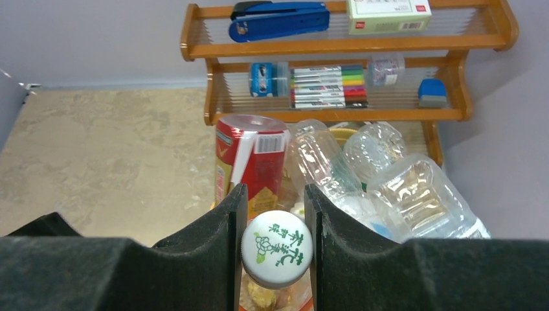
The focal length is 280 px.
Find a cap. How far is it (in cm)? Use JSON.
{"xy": [277, 239], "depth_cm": 10.5}
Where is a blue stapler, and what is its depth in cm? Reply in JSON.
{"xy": [287, 19], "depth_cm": 42.0}
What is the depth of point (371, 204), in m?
0.28
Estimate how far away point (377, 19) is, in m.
0.40
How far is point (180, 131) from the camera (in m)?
0.72
